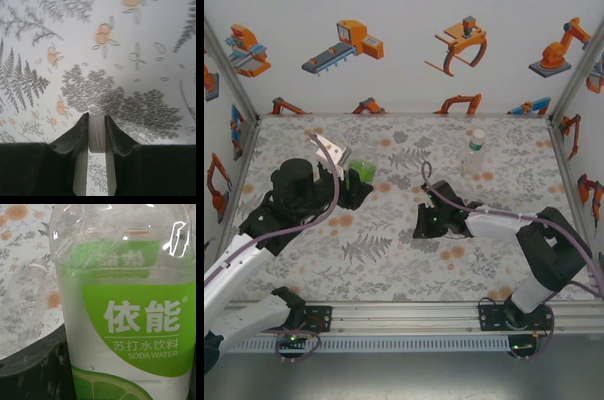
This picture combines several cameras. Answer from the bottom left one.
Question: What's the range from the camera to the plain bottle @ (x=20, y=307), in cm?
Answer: The plain bottle @ (x=20, y=307) sits about 44.4 cm away.

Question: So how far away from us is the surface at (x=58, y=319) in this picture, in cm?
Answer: Its depth is about 43.6 cm.

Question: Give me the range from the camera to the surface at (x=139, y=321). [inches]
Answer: The camera is 3.5 in from the surface at (x=139, y=321).

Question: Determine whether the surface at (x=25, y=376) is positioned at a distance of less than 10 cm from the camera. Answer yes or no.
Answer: Yes

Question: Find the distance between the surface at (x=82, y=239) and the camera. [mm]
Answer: It's 86 mm away.

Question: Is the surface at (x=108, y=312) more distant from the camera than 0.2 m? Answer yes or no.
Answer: No

